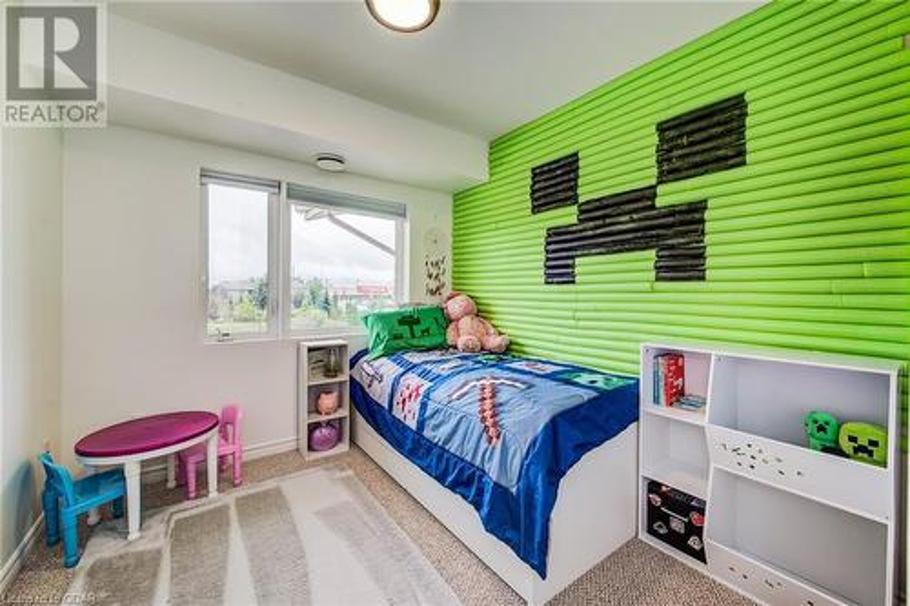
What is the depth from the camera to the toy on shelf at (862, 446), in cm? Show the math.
Edge pixels: (838, 443), (887, 443)
Physical size parallel to the image plane ≈ 18.4 cm
Size in pixels = 887 − 838 = 49 px
Focal length ≈ 360 px
Depth = focal length × physical size / size in pixels = 360 × 18.4 / 49 = 135.2 cm
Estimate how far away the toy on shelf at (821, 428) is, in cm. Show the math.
Edge pixels: (821, 410), (821, 450)
Physical size parallel to the image plane ≈ 16.3 cm
Size in pixels = 450 − 410 = 40 px
Depth = focal length × physical size / size in pixels = 360 × 16.3 / 40 = 146.7 cm
